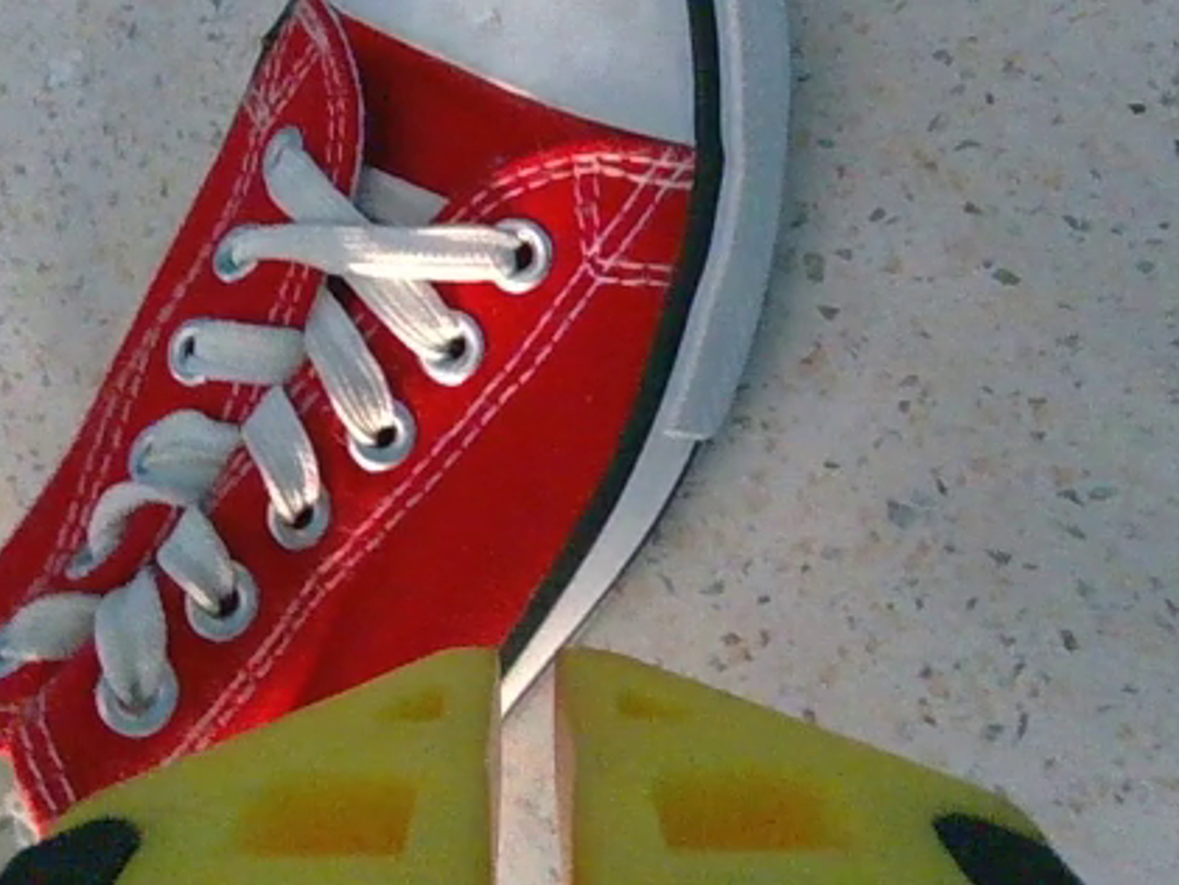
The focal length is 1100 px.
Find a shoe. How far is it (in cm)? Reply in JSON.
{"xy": [424, 371], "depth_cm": 15.4}
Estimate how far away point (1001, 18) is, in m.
0.17
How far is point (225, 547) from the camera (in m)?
0.14
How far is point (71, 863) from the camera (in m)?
0.06
